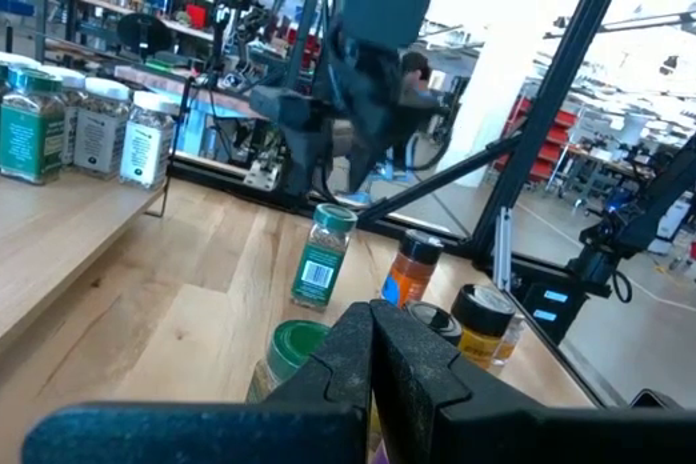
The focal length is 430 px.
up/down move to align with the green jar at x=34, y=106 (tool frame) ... 39 millimeters up
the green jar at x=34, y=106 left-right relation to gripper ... Left
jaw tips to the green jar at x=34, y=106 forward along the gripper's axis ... 326 millimeters
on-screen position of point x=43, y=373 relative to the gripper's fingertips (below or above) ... Below
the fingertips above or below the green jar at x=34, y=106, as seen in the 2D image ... Below
